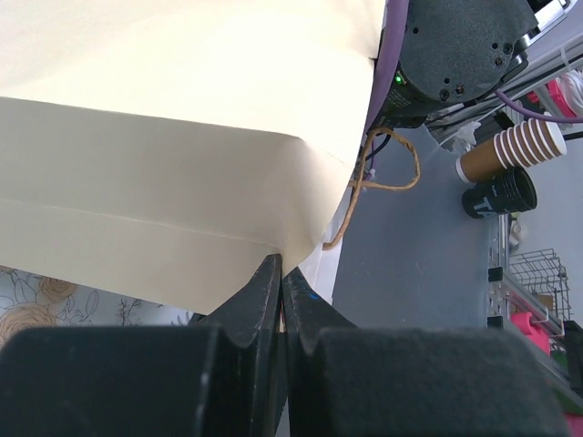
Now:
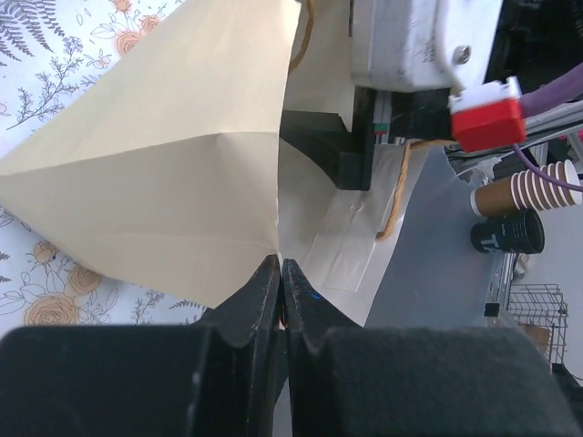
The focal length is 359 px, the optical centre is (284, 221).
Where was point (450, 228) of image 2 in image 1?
[441, 197]
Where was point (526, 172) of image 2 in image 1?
[507, 131]
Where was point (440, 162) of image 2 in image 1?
[420, 135]
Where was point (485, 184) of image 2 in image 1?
[468, 151]
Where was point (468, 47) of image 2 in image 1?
out of view
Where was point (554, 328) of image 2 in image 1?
[556, 292]
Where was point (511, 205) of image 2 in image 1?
[498, 166]
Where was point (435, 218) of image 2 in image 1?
[424, 188]
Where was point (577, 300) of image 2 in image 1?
[575, 262]
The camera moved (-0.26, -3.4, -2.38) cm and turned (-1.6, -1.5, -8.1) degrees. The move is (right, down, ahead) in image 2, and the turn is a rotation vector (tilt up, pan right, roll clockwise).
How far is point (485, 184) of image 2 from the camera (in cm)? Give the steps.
Match in image 1: (468, 151)
Lens distortion: small
Corrected for the turn = (468, 151) rotated by (1.6, 1.5, 8.1) degrees = (490, 167)
Shift in y = 167 − 184 = -17 px
Pixels from centre = 167 − 221 = -54 px
Depth = (focal length × move down − pixels from centre × move ahead) / shift = (359 × (-3.4) − (-54) × (-2.38)) / (-17) = (-1220.6 − 128.52) / (-17) = -1349.12 / (-17) = 79.4 cm
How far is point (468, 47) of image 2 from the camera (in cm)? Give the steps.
Match in image 1: out of view, so can't triangulate
Depth by eye ≈ 10.9 cm
